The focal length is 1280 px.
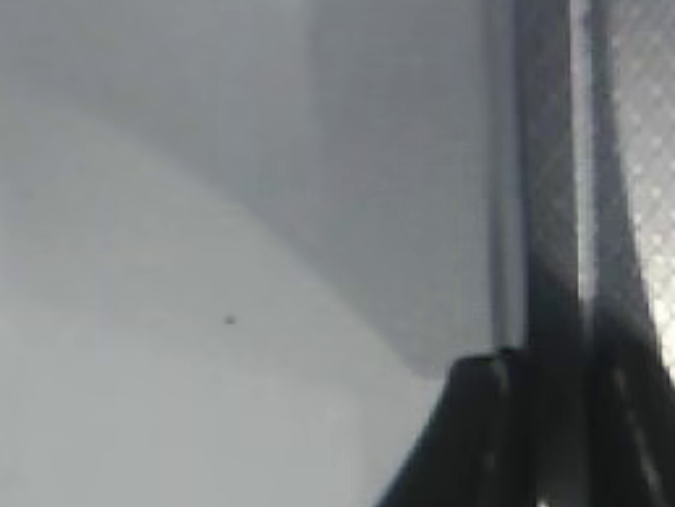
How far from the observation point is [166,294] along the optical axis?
0.16m

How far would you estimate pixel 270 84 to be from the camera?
14.4cm

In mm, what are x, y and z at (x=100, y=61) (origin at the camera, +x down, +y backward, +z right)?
(-21, -143, -25)

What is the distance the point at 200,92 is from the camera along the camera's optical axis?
0.474ft

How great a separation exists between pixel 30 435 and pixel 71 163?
0.04 m

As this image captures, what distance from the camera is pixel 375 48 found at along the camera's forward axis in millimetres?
140

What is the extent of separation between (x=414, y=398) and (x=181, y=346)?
2.9 centimetres

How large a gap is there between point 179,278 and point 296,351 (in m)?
0.02

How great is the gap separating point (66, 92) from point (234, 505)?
0.06 m

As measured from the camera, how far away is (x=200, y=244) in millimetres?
154

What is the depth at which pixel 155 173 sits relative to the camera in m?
0.15

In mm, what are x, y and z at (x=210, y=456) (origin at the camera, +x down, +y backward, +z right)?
(25, -169, -15)

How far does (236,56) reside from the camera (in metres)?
0.14

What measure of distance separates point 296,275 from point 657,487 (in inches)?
2.80

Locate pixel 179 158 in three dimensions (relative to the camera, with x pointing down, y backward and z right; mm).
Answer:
(-11, -148, -18)

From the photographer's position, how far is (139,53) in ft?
0.47

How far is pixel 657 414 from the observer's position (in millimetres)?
102
